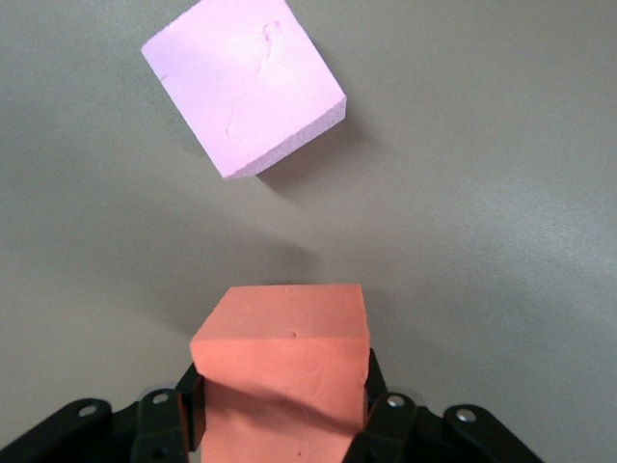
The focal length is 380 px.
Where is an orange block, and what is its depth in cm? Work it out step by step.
Pixel: (280, 351)
Edges: (201, 373), (366, 373)
Apparent size = 366 - 201 = 165 px
Actual size ~ 5.9 cm
Distance from the camera = focal length * actual size / apparent size = 380 * 5.9 / 165 = 13.6 cm
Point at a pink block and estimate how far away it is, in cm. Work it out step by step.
Pixel: (247, 79)
Edges: (184, 116), (308, 37)
Apparent size = sqrt((308 - 184)**2 + (116 - 37)**2) = 147 px
Actual size ~ 5.8 cm
Distance from the camera = focal length * actual size / apparent size = 380 * 5.8 / 147 = 15.0 cm
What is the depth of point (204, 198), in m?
0.220
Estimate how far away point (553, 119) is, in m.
0.198
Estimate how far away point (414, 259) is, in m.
0.218
